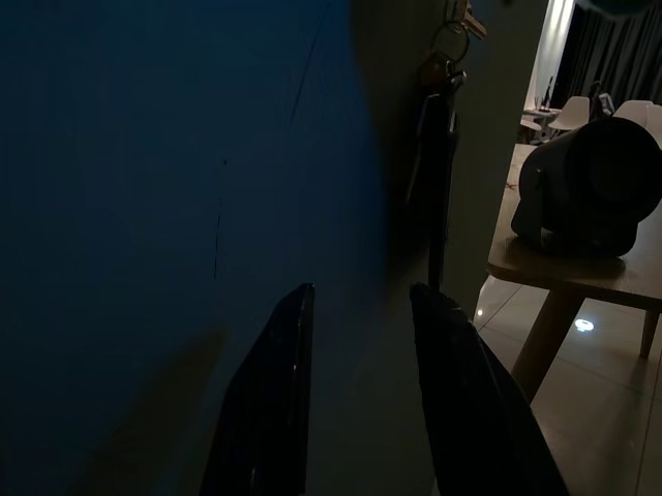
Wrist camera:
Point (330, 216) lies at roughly 18 cm from the camera.
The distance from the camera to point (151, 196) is 10 cm.
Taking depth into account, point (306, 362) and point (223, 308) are 6 cm apart.
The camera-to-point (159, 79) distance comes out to 10 cm.
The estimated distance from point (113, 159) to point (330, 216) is 10 cm.
